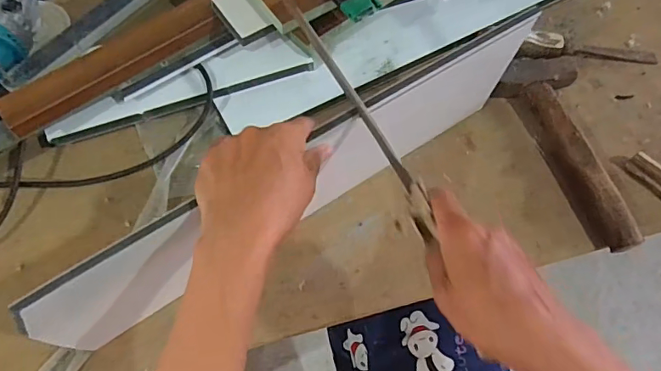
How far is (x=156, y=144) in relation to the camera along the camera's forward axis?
1.805 feet

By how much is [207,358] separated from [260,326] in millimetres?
198

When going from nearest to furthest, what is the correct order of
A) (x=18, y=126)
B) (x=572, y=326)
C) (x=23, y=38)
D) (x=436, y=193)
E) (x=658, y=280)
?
1. (x=572, y=326)
2. (x=436, y=193)
3. (x=18, y=126)
4. (x=23, y=38)
5. (x=658, y=280)

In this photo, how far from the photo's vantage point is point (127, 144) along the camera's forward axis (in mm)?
548

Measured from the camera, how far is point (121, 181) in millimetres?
524

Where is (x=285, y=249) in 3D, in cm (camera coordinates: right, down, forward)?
(-4.7, 6.5, 49.9)

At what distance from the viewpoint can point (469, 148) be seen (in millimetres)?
560

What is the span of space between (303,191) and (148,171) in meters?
0.266

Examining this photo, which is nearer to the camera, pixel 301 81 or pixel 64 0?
pixel 301 81

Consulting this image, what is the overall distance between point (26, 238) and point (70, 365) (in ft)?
0.461

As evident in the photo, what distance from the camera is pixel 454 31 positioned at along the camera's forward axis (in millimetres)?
588

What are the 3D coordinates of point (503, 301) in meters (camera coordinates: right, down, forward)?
(0.102, 0.068, 0.290)

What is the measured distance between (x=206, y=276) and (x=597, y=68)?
55.8cm

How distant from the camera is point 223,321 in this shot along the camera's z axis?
28.8 centimetres

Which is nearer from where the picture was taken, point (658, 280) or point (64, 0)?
point (64, 0)

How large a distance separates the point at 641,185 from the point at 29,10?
73.3cm

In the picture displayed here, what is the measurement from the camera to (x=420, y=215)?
34.0 centimetres

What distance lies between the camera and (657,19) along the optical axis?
0.645 metres

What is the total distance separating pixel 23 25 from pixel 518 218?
598 mm

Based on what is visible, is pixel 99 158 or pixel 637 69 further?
pixel 637 69

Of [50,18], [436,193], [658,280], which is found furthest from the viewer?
[658,280]

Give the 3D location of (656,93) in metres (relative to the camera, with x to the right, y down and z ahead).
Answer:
(0.397, -0.112, 0.589)

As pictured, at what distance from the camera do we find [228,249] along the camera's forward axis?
0.978 feet
